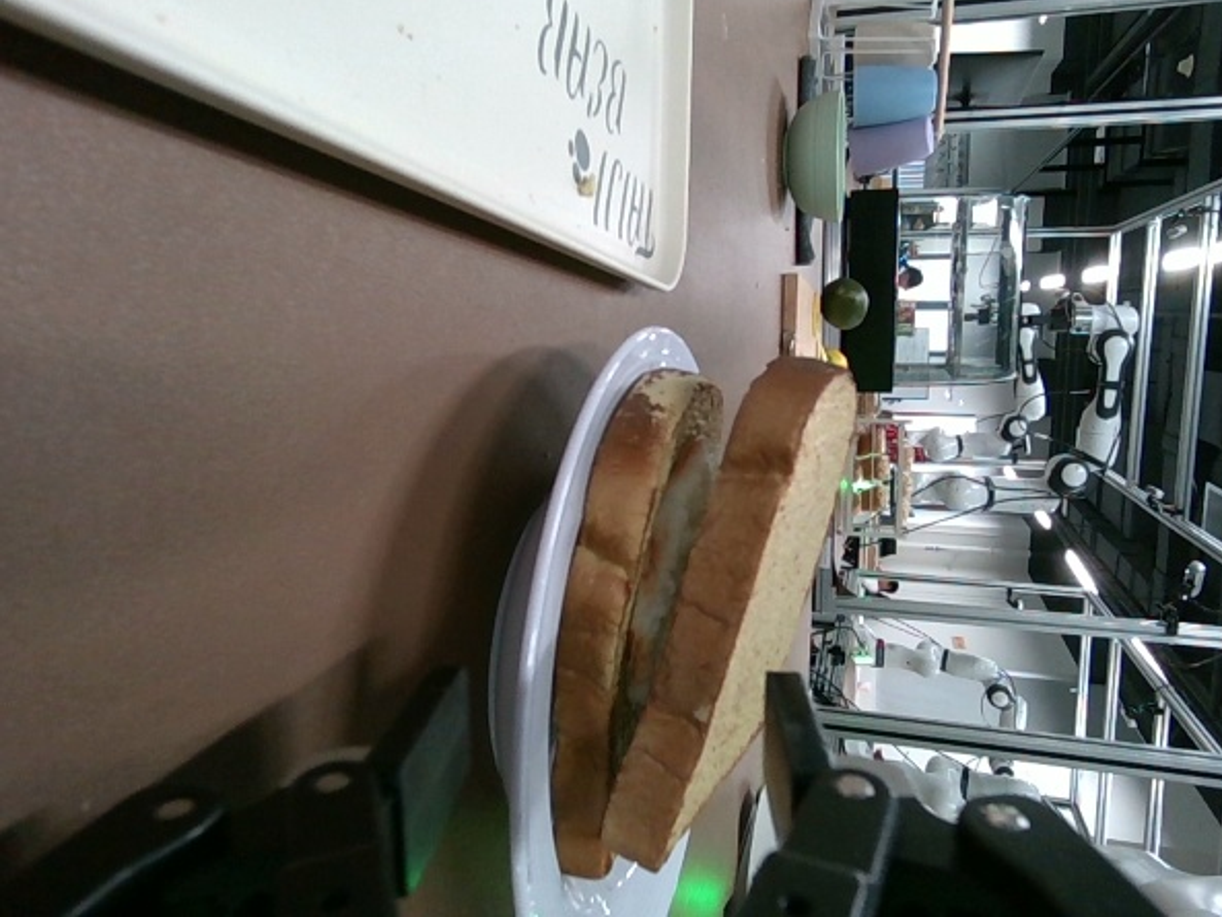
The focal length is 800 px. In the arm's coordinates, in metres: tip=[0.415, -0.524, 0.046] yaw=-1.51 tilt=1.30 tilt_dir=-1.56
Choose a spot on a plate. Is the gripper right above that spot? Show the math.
Plate: at (528, 660)
Going straight down, the gripper lands at: (520, 721)
Gap right in the picture ≈ 0.004 m
Gap up in the picture ≈ 0.013 m
Picture right, in the arm's axes = (cos(yaw), sin(yaw)) = (cos(-1.51), sin(-1.51)) = (0.061, -0.998)
Picture up, in the arm's axes = (-sin(yaw), cos(yaw)) = (0.998, 0.061)
Move = gap right * picture right + gap up * picture up = 0.004 * (0.061, -0.998) + 0.013 * (0.998, 0.061) = (0.013, -0.003) m
Goal = tip + move = (0.415, -0.524) + (0.013, -0.003) = (0.428, -0.527) m
Length of the move = sqrt(0.013^2 + (-0.003)^2) = 0.013 m
Lined up (within 0.02 m)? 0.013 < 0.02, so yes
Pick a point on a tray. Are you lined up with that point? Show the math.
Tray: at (497, 71)
Going straight down, the gripper lands at: (520, 721)
Gap right in the picture ≈ 0.060 m (measured parallel to the ground, though from here the point appears left of the landing spot)
Gap up in the picture ≈ 0.154 m
Picture right, in the arm's axes = (cos(yaw), sin(yaw)) = (cos(-1.51), sin(-1.51)) = (0.061, -0.998)
Picture up, in the arm's axes = (-sin(yaw), cos(yaw)) = (0.998, 0.061)
Move = gap right * picture right + gap up * picture up = 0.060 * (0.061, -0.998) + 0.154 * (0.998, 0.061) = (0.157, -0.050) m
Goal = tip + move = (0.415, -0.524) + (0.157, -0.050) = (0.572, -0.574) m
Length of the move = sqrt(0.157^2 + (-0.050)^2) = 0.165 m
Lined up (within 0.02 m)? 0.165 >= 0.02, so no
